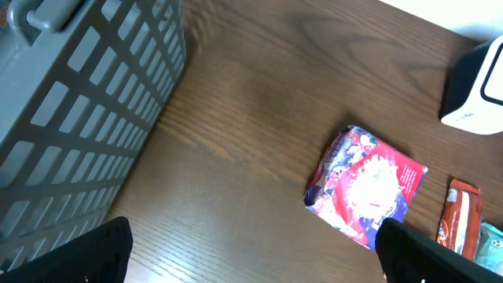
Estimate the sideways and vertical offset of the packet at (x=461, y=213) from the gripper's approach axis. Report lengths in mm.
right by 305 and down by 184
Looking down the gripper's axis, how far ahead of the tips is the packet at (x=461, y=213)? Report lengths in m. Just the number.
0.216
